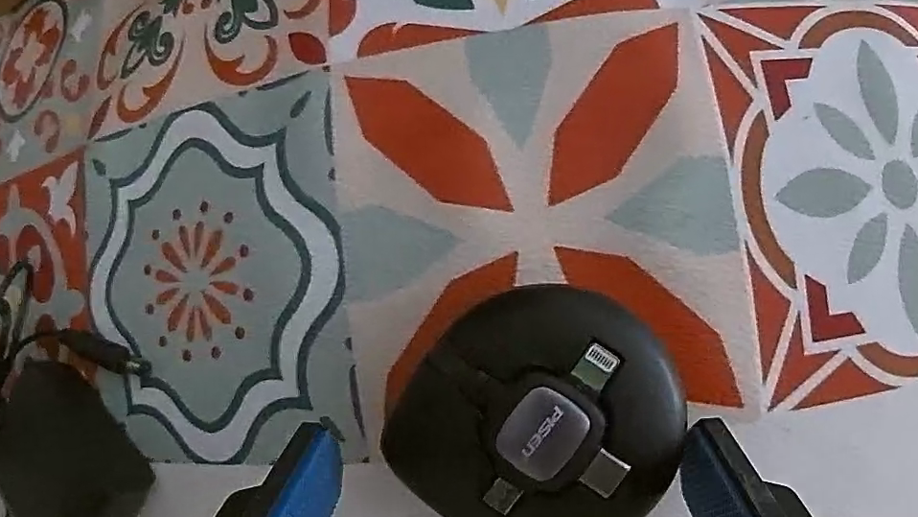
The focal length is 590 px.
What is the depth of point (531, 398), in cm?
10.4
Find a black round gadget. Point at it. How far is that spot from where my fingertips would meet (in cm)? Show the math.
Where the fingertips would meet: pixel (513, 439), depth ≈ 12.9 cm
Black round gadget: pixel (539, 427), depth ≈ 10.4 cm
Ahead = object depth - fingertip depth = 10.4 - 12.9 = -2.5 cm
Right of the fingertips ≈ 0.4 cm
Down from the fingertips ≈ -0.9 cm
Distance = √(ahead² + right² + down²) = √((-2.5)² + 0.4² + (-0.9)²) = 2.7 cm
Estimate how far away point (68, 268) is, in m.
0.153
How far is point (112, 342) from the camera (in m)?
0.149
